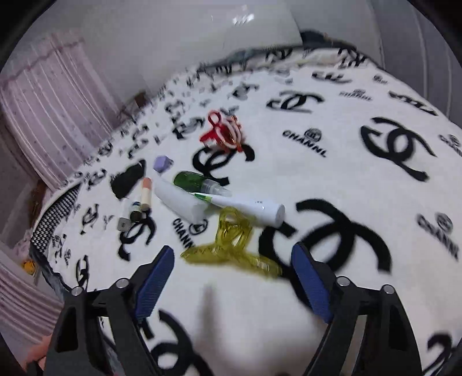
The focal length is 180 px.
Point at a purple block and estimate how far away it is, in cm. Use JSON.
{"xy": [162, 163], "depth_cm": 32.8}
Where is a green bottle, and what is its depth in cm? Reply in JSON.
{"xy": [196, 181], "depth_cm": 23.6}
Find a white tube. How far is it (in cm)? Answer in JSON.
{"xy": [179, 202], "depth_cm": 22.1}
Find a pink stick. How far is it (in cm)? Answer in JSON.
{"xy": [146, 192], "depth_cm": 30.1}
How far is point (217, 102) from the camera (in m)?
0.447
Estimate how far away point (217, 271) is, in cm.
15.9
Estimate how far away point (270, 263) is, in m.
0.141
